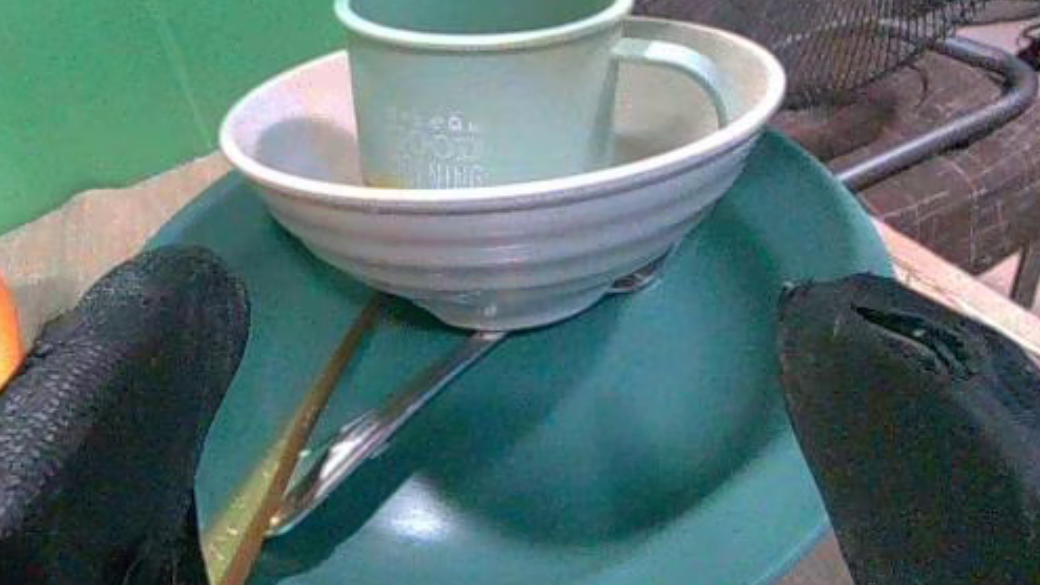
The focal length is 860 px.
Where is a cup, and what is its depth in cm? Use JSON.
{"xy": [483, 55], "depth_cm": 20.8}
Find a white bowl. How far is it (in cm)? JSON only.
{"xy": [510, 255], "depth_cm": 19.2}
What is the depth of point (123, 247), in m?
0.349
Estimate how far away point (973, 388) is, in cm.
6.9
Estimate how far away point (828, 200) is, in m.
0.234
